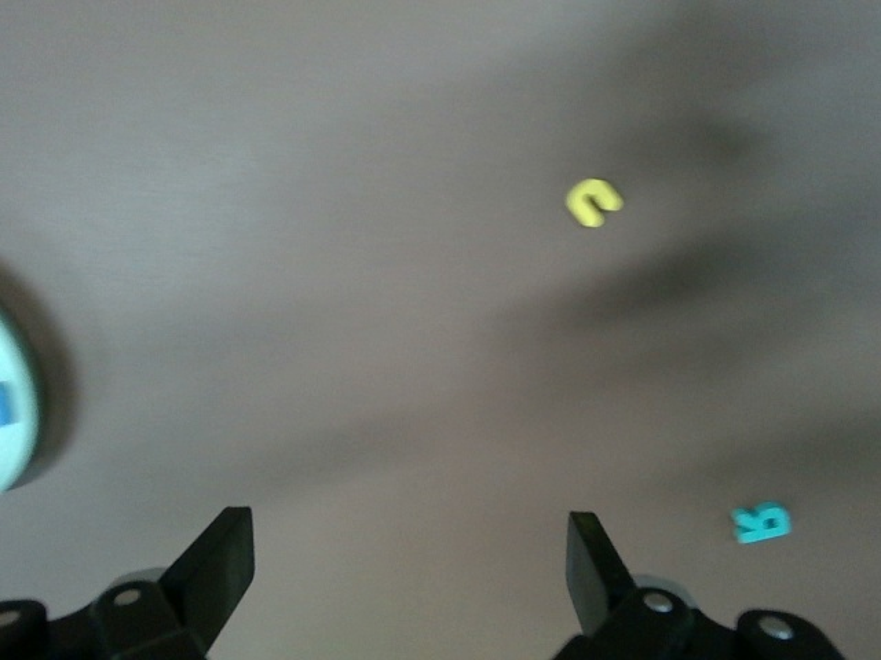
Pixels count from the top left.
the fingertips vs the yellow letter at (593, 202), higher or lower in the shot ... Lower.
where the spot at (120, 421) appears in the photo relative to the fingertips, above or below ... Above.
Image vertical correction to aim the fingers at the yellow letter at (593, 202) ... Up.
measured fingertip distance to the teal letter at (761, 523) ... 32 cm.
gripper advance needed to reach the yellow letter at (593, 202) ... 17 cm.
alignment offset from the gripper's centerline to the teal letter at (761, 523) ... 24 cm right, 9 cm down.
